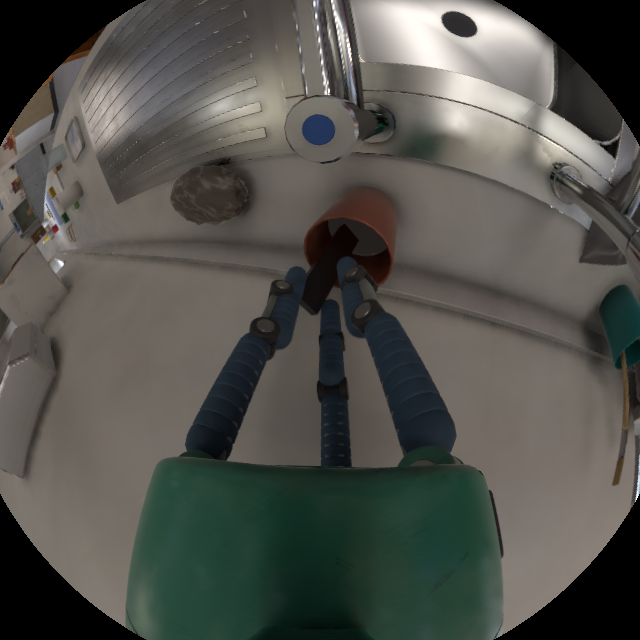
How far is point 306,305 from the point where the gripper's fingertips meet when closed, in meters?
0.019

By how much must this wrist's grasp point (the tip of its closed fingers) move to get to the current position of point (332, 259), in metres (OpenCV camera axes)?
(0.008, -0.033, 0.030)

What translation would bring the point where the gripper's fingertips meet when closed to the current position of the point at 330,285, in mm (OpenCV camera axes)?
(6, -8, 24)

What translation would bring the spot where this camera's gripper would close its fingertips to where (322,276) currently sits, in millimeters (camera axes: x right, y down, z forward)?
(-1, -15, 20)

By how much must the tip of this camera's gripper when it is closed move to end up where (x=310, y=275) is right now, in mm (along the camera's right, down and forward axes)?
(-11, -14, 12)

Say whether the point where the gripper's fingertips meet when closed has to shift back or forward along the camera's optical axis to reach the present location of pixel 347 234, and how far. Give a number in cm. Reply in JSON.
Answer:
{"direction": "forward", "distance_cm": 4.9}

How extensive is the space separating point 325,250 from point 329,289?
37 millimetres

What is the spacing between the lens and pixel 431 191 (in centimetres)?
18.2

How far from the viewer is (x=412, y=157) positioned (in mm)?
159

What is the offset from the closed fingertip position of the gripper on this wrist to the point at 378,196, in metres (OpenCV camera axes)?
(0.054, -0.099, 0.022)

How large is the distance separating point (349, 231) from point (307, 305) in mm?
102

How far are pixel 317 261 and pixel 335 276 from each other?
0.87 inches

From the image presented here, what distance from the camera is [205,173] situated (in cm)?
20.6

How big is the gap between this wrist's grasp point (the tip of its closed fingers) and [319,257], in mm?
41

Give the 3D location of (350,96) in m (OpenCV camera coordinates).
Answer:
(0.016, -0.119, 0.072)

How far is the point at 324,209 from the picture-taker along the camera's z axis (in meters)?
0.249

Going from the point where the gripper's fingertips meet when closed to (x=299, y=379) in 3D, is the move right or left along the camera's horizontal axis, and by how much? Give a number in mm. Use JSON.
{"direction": "left", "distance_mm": 23}

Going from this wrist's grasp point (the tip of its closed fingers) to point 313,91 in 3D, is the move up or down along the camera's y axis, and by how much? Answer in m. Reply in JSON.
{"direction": "up", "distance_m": 0.064}

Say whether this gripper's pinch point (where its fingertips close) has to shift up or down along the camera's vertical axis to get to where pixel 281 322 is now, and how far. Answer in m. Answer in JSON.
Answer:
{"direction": "down", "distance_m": 0.024}

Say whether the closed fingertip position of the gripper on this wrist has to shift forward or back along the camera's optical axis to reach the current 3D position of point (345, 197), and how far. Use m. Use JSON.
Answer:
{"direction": "forward", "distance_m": 0.020}
